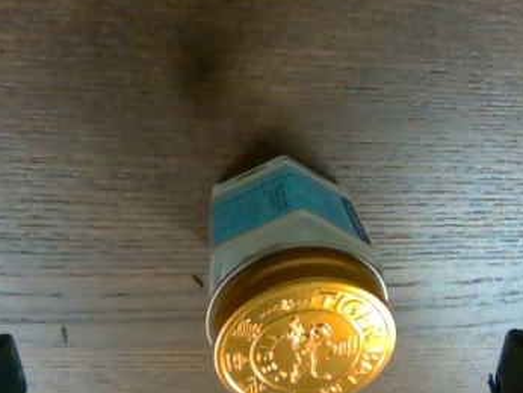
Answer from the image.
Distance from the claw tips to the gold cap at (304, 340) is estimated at 1 centimetre.
